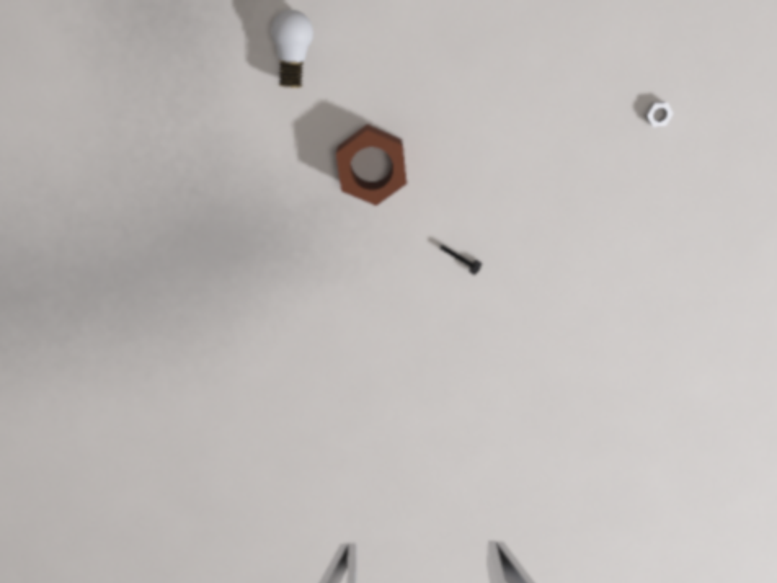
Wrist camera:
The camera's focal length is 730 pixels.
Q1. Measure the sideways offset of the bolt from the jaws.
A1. 4.5 cm right.

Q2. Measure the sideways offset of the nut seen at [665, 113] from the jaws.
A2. 16.2 cm right.

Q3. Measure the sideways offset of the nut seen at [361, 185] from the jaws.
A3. 1.6 cm left.

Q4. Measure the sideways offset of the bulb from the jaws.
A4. 5.1 cm left.

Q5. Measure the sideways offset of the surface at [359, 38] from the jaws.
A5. 1.5 cm left.

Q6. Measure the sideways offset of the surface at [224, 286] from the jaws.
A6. 10.4 cm left.

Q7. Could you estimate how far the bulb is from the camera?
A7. 38.9 cm.

